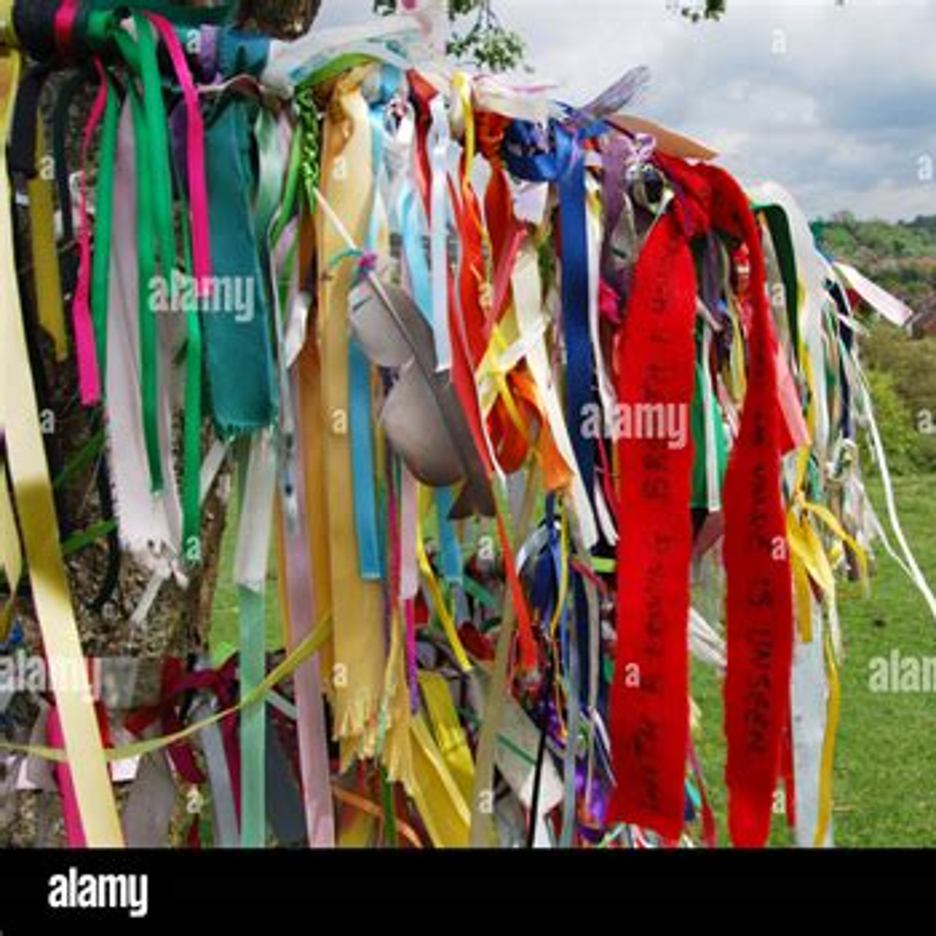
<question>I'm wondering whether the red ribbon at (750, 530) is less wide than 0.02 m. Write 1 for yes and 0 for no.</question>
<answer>0</answer>
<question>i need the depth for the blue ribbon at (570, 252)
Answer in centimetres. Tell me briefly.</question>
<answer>From the lens, the blue ribbon at (570, 252) is about 148.2 cm away.</answer>
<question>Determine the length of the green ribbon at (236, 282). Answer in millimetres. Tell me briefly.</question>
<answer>Measured end to end, the green ribbon at (236, 282) is approximately 244 mm.</answer>
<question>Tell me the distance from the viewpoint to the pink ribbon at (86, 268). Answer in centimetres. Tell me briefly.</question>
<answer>The distance between the lens and the pink ribbon at (86, 268) is 141.2 cm.</answer>
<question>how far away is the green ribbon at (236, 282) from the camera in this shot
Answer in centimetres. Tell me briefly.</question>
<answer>The green ribbon at (236, 282) lies at roughly 141.2 cm from the camera.</answer>
